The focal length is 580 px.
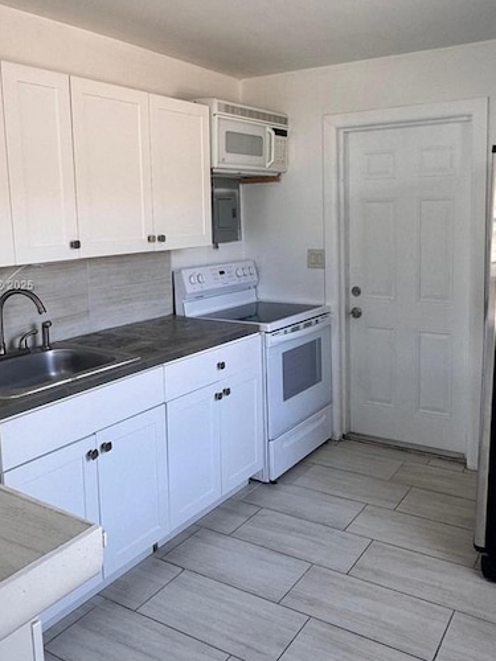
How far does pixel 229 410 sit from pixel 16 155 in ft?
4.91

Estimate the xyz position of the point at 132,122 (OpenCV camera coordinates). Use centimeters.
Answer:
(-53, -97, 265)

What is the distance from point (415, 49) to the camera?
3.03 m

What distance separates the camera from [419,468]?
340 cm

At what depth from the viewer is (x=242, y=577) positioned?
250cm

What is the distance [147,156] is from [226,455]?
1.51 meters

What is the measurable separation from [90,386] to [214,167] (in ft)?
4.91

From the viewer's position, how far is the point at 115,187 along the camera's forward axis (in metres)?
2.62

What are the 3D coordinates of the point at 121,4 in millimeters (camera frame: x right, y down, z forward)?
(-520, -1342, 2321)

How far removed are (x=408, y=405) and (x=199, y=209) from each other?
175cm

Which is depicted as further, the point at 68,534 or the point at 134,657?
the point at 134,657

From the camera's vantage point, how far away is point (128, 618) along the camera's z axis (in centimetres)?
231

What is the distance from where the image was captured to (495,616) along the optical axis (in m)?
2.21

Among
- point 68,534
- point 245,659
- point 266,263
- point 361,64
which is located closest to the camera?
point 68,534

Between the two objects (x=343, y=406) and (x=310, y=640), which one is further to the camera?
(x=343, y=406)

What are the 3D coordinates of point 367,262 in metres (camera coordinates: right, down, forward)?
(0.75, -0.43, 3.57)

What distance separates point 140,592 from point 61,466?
697mm

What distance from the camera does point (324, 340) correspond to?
361cm

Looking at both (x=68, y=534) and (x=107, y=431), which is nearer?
(x=68, y=534)

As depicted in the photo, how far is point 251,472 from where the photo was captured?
10.3ft

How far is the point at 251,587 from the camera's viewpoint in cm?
244

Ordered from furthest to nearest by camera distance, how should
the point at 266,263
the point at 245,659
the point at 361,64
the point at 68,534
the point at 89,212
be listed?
the point at 266,263
the point at 361,64
the point at 89,212
the point at 245,659
the point at 68,534

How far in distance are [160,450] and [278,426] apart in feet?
2.90
